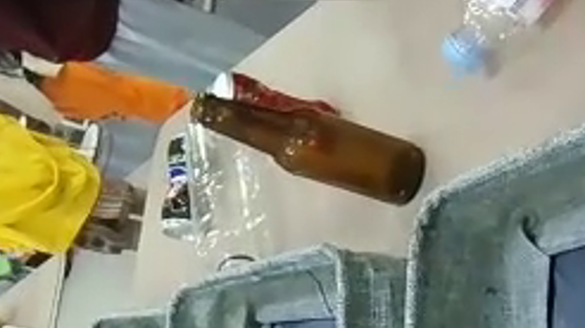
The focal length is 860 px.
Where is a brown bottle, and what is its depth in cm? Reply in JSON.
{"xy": [326, 150], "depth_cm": 66.4}
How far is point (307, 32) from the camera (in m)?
0.943
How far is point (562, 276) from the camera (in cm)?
50.9
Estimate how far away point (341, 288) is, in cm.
57.9
